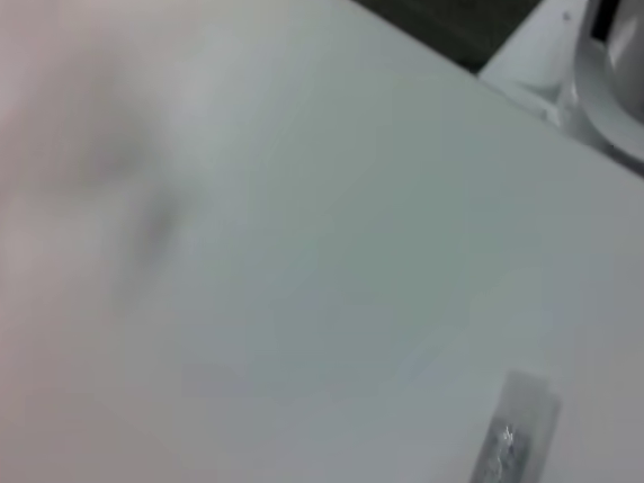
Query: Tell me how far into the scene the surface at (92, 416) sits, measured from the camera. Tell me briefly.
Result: Along the camera's viewing axis, the surface at (92, 416) is 28.0 cm out.
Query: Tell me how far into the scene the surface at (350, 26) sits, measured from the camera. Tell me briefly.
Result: Along the camera's viewing axis, the surface at (350, 26) is 31.3 cm out.
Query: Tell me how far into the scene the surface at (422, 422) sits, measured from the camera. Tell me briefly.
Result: Along the camera's viewing axis, the surface at (422, 422) is 25.2 cm out.
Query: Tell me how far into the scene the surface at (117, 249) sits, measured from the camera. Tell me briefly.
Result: Along the camera's viewing axis, the surface at (117, 249) is 30.0 cm out.
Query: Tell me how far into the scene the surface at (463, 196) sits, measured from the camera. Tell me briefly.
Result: Along the camera's viewing axis, the surface at (463, 196) is 27.5 cm out.
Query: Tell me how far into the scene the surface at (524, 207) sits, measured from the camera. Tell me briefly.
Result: Along the camera's viewing axis, the surface at (524, 207) is 26.9 cm out.
